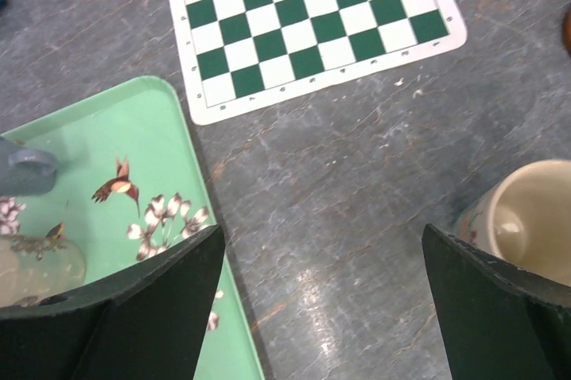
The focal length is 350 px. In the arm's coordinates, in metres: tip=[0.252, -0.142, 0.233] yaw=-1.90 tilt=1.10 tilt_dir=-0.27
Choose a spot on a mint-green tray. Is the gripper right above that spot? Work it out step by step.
Mint-green tray: at (124, 123)
Where the gripper would land: (350, 252)
Gap right in the image ≈ -0.272 m
Gap up in the image ≈ 0.158 m
Image right, in the arm's axes = (cos(yaw), sin(yaw)) = (cos(-1.90), sin(-1.90)) = (-0.323, -0.946)
Image up, in the arm's axes = (-sin(yaw), cos(yaw)) = (0.946, -0.323)
Move = gap right × image right + gap up × image up = -0.272 × (-0.323, -0.946) + 0.158 × (0.946, -0.323) = (0.237, 0.206) m
Target = tip + move = (0.252, -0.142) + (0.237, 0.206) = (0.489, 0.064) m
Length of the move = √(0.237² + 0.206²) = 0.314 m
Lined up (within 0.02 m)? 0.314 ≥ 0.02, so no
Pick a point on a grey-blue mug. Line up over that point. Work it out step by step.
Grey-blue mug: at (21, 168)
Where the gripper would land: (350, 252)
Gap right in the image ≈ -0.339 m
Gap up in the image ≈ 0.087 m
Image right, in the arm's axes = (cos(yaw), sin(yaw)) = (cos(-1.90), sin(-1.90)) = (-0.323, -0.946)
Image up, in the arm's axes = (-sin(yaw), cos(yaw)) = (0.946, -0.323)
Move = gap right × image right + gap up × image up = -0.339 × (-0.323, -0.946) + 0.087 × (0.946, -0.323) = (0.192, 0.293) m
Target = tip + move = (0.252, -0.142) + (0.192, 0.293) = (0.444, 0.151) m
Length of the move = √(0.192² + 0.293²) = 0.350 m
Lined up to begin with (within 0.02 m)? 0.350 ≥ 0.02, so no
